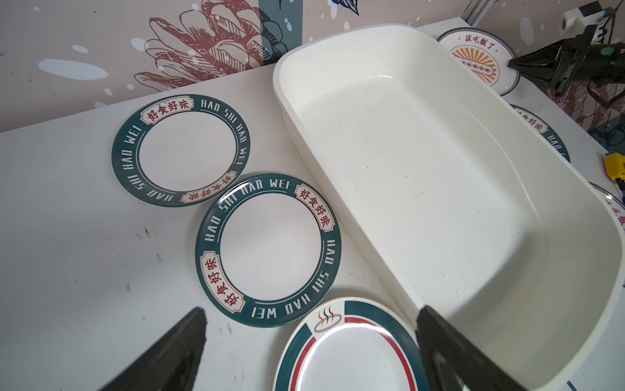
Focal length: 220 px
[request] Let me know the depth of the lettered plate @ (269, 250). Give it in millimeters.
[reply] That's 285 millimeters.
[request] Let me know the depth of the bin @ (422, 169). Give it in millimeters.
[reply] That's 379 millimeters.
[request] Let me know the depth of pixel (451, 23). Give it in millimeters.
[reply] That's 615 millimeters.
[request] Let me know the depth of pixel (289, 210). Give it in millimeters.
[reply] That's 310 millimeters.
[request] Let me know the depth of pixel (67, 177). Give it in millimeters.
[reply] That's 288 millimeters.
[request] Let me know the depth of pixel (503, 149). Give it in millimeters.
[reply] That's 368 millimeters.
